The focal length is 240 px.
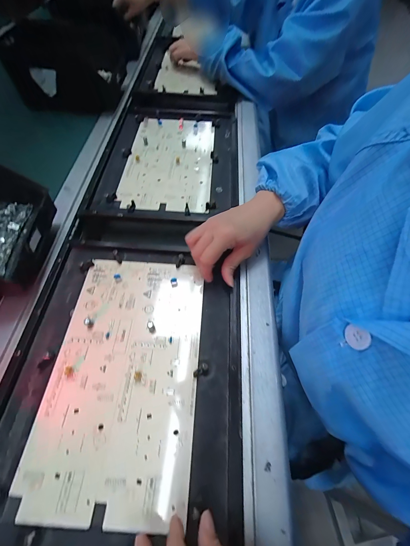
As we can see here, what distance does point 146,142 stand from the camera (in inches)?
20.18

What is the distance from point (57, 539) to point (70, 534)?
0.012m

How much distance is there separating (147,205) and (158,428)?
1.114ft

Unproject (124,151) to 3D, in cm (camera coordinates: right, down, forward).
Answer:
(-16.3, -24.6, 49.0)

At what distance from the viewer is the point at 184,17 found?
2.324 ft

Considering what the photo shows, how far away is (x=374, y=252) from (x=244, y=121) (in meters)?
0.476

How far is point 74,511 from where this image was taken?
0.229 m

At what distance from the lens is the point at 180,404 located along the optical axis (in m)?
0.279

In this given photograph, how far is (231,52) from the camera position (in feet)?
1.781

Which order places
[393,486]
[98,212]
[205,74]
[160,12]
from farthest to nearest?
[160,12] > [205,74] > [98,212] > [393,486]

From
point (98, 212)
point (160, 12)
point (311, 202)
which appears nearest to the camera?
point (311, 202)

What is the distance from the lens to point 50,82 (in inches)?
20.01

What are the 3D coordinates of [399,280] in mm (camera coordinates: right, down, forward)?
(132, 5, 164)

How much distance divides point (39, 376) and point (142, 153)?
435mm

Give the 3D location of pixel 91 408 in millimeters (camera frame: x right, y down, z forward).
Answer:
(-129, 153, 274)

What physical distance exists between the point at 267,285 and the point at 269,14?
736 mm

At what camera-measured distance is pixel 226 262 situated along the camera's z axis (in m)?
0.340

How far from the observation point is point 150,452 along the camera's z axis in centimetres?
25.6

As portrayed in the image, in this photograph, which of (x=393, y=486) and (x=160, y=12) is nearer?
(x=393, y=486)

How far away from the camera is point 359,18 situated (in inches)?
19.13

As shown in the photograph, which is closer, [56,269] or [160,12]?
[56,269]

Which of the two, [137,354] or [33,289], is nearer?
[137,354]
